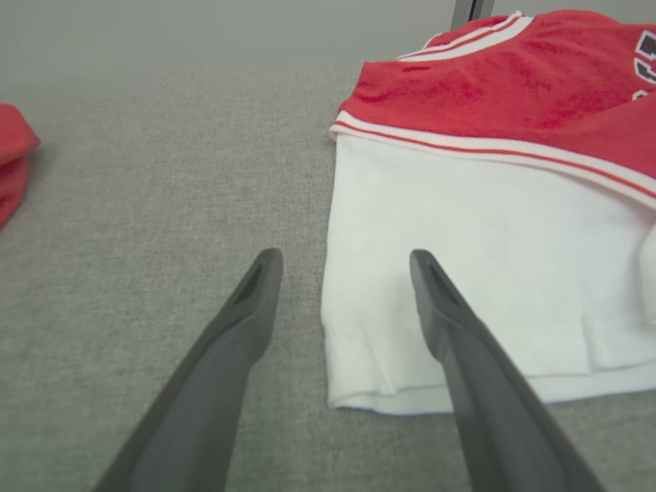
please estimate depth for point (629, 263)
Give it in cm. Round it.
11 centimetres
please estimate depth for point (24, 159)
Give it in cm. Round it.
17 centimetres
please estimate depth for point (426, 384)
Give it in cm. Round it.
10 centimetres
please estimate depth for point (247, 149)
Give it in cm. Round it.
18 centimetres
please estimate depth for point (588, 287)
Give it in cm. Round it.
10 centimetres
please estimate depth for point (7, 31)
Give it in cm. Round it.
51 centimetres
